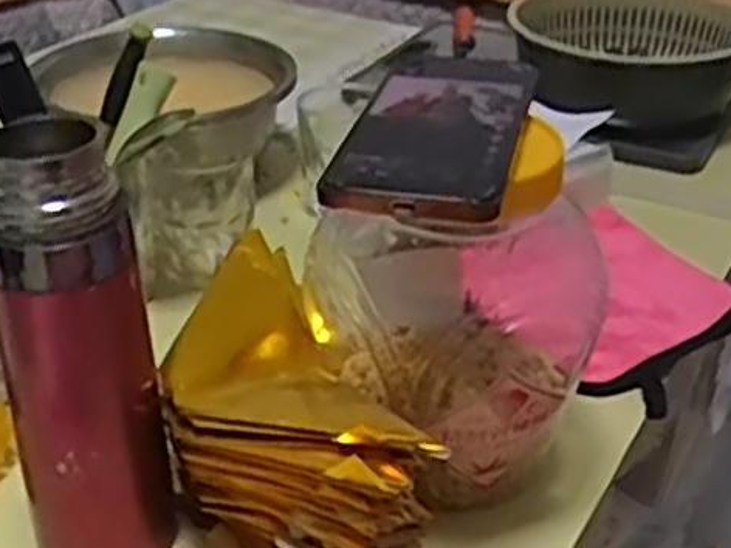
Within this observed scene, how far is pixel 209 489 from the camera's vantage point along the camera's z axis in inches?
19.56

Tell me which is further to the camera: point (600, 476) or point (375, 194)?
point (600, 476)

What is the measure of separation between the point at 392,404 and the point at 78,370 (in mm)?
143

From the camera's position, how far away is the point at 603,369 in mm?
643

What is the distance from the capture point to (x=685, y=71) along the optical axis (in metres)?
0.931

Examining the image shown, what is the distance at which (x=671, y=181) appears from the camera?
33.61 inches

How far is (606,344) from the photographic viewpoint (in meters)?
0.649

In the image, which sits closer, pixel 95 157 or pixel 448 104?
pixel 95 157

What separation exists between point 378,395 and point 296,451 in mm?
55

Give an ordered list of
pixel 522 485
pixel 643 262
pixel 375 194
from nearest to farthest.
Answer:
pixel 375 194
pixel 522 485
pixel 643 262

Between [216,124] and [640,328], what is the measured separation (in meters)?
0.362

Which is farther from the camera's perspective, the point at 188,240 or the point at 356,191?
the point at 188,240

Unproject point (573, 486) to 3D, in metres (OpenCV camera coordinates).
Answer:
(0.112, 0.114, 0.563)

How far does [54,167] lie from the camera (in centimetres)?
42.3

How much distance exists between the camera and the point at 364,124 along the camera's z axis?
479 millimetres

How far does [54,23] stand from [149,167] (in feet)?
3.722

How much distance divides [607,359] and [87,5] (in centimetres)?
135.4

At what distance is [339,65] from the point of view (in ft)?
3.600

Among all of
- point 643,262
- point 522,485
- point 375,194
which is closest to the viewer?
point 375,194

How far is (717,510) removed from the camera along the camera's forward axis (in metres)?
1.003

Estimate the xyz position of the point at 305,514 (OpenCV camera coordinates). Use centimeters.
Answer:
(-2.7, 10.9, 47.6)

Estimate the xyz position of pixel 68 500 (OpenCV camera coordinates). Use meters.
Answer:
(-0.138, 0.106, 0.494)

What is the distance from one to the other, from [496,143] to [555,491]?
0.201 metres
